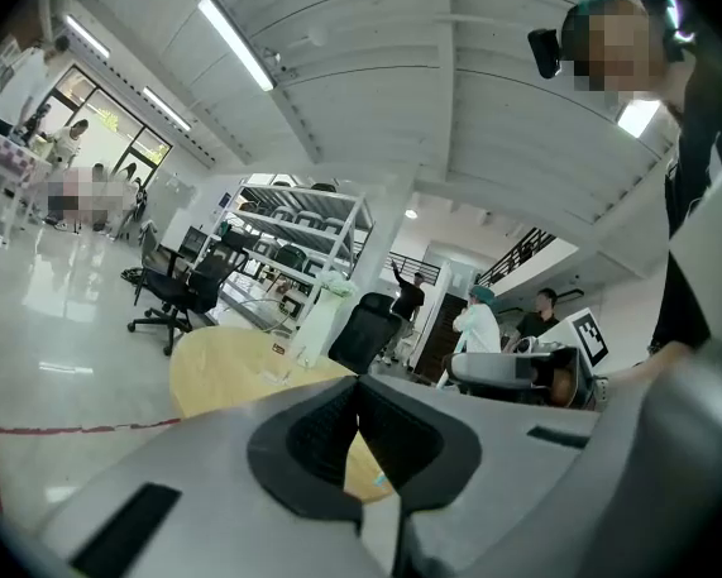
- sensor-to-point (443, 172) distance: 1.89 meters
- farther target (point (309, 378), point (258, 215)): point (258, 215)
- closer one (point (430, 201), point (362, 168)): point (362, 168)
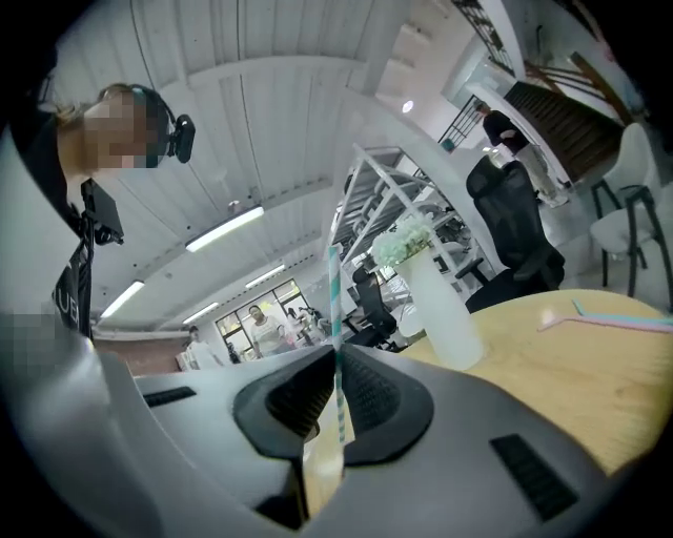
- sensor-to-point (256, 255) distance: 3.73 meters
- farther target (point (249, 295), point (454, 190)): point (249, 295)
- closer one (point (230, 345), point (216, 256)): point (216, 256)
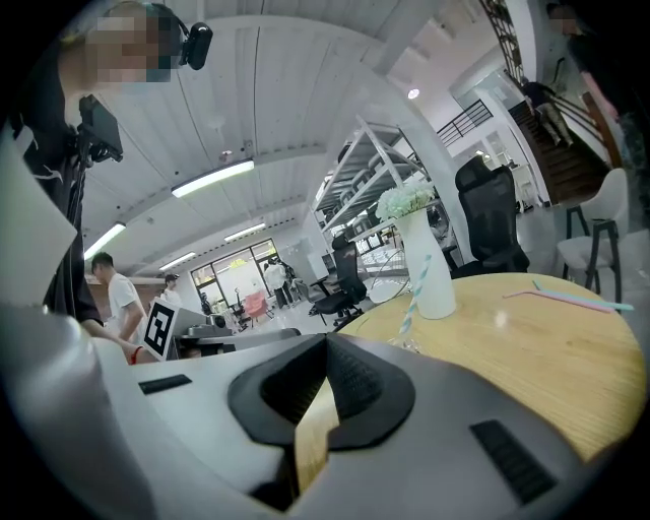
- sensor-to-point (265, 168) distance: 2.51 meters
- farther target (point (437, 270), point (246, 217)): point (246, 217)
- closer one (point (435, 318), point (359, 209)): point (435, 318)
